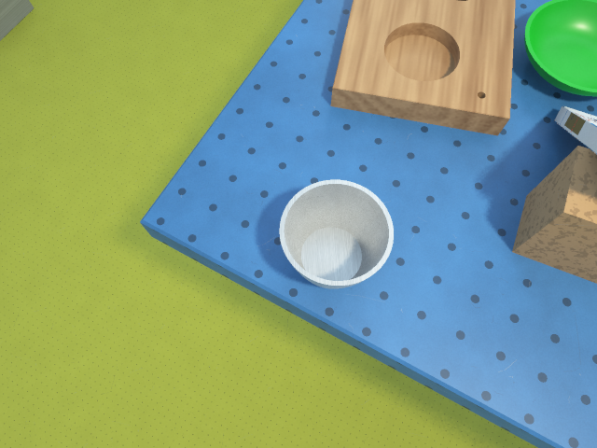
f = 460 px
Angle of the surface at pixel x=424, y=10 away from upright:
90°
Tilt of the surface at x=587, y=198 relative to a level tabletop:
0°
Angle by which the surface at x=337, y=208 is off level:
77°
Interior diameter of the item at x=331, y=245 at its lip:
5.6 centimeters
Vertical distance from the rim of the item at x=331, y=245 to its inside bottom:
4.1 centimeters
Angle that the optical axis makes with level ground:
67°
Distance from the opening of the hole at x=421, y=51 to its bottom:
1.2 centimeters
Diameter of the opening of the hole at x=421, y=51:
5.4 centimeters
